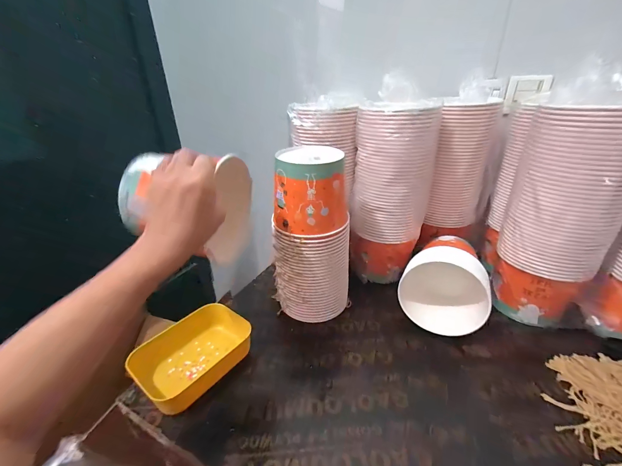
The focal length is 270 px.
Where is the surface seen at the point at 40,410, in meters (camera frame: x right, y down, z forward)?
(-0.254, 0.167, 0.258)

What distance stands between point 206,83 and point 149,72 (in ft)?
0.726

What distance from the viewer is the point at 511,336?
56.5 centimetres

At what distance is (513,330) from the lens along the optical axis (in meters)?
0.585

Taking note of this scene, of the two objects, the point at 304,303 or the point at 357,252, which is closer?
the point at 304,303

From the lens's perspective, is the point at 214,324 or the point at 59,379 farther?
the point at 214,324

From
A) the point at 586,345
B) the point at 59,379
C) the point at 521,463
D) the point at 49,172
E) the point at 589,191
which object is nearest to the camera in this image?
the point at 59,379

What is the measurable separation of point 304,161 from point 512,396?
535mm

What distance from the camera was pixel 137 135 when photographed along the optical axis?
1049mm

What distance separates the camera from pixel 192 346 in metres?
0.554

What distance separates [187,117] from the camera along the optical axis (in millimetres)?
1260

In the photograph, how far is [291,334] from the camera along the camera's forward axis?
1.918 feet

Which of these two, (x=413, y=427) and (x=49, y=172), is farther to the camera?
(x=49, y=172)

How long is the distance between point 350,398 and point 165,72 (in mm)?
1414

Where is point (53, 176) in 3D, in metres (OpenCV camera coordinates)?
(-0.648, -0.142, 0.693)

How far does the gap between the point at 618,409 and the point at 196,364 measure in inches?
27.33

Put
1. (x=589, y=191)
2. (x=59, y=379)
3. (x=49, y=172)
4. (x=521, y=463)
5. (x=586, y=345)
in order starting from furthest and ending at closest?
(x=49, y=172) > (x=586, y=345) > (x=589, y=191) > (x=521, y=463) > (x=59, y=379)

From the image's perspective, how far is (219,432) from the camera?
16.69 inches

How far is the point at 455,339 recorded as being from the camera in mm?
560

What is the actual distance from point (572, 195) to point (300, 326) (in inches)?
21.64

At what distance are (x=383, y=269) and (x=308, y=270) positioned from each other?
259 mm

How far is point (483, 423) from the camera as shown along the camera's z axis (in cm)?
42.4

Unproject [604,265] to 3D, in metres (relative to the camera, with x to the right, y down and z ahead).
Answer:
(0.563, 0.063, 0.527)
